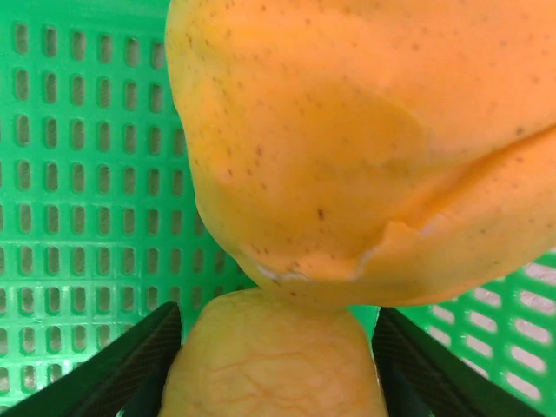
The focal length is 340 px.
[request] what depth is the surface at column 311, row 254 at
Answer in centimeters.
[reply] 6.9 centimeters.
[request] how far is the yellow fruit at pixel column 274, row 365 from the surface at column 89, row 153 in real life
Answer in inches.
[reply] 2.9 inches.
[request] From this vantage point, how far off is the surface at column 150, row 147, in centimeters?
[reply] 9.5 centimeters.
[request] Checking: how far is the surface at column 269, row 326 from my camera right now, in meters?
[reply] 0.081 meters.
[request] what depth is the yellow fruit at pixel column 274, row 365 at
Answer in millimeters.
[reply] 76 millimeters.
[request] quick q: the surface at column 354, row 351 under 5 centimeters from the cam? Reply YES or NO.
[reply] NO.
